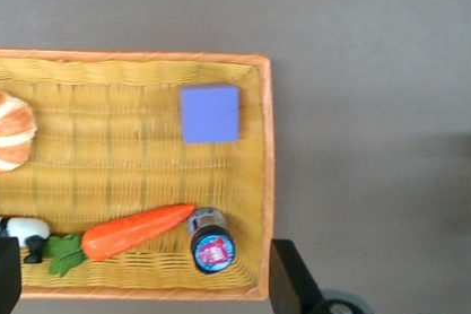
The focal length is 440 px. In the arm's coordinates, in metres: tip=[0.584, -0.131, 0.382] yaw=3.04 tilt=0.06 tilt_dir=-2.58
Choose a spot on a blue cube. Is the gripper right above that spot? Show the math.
Blue cube: at (209, 106)
Going straight down, the gripper lands at: (150, 135)
Offset right in the image ≈ 0.066 m
Offset up in the image ≈ 0.038 m
Image right, in the arm's axes = (cos(yaw), sin(yaw)) = (cos(3.04), sin(3.04)) = (-0.995, 0.101)
Image up, in the arm's axes = (-sin(yaw), cos(yaw)) = (-0.101, -0.995)
Move = offset right · image right + offset up · image up = 0.066 · (-0.995, 0.101) + 0.038 · (-0.101, -0.995) = (-0.070, -0.031) m
New position = tip + move = (0.584, -0.131) + (-0.070, -0.031) = (0.514, -0.162) m
Length of the move = √((-0.070)² + (-0.031)²) = 0.077 m
Lined up (within 0.02 m)? 0.077 ≥ 0.02, so no
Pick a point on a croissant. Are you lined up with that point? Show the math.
Croissant: at (3, 118)
Going straight down, the gripper lands at: (150, 135)
Offset right in the image ≈ -0.162 m
Offset up in the image ≈ 0.030 m
Image right, in the arm's axes = (cos(yaw), sin(yaw)) = (cos(3.04), sin(3.04)) = (-0.995, 0.101)
Image up, in the arm's axes = (-sin(yaw), cos(yaw)) = (-0.101, -0.995)
Move = offset right · image right + offset up · image up = -0.162 · (-0.995, 0.101) + 0.030 · (-0.101, -0.995) = (0.158, -0.046) m
New position = tip + move = (0.584, -0.131) + (0.158, -0.046) = (0.742, -0.177) m
Length of the move = √(0.158² + (-0.046)²) = 0.165 m
Lined up (within 0.02 m)? 0.165 ≥ 0.02, so no
